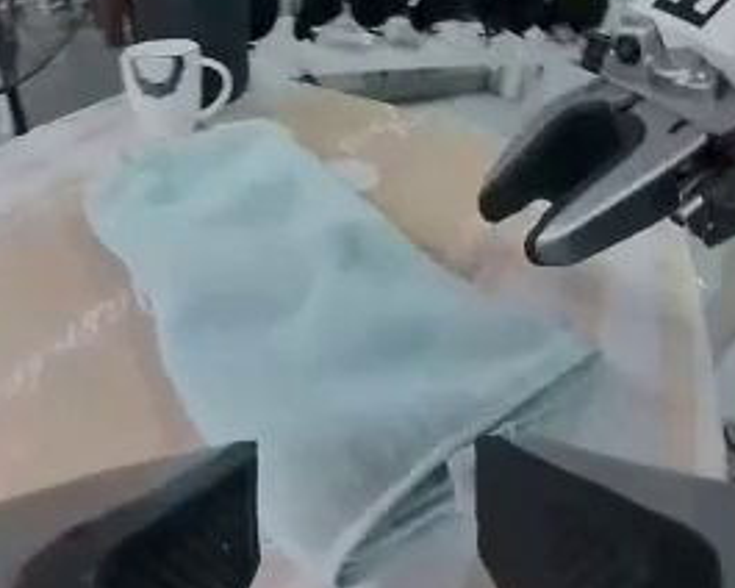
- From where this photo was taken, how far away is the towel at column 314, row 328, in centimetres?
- Roughly 20.6 cm.
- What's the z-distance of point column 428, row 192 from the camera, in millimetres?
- Roughly 365 mm.
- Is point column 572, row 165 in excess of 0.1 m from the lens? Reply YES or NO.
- YES.
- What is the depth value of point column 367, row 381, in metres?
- Roughly 0.191 m.
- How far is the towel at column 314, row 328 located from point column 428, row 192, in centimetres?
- Roughly 20.8 cm.
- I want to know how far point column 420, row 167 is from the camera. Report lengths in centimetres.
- Roughly 39.6 cm.
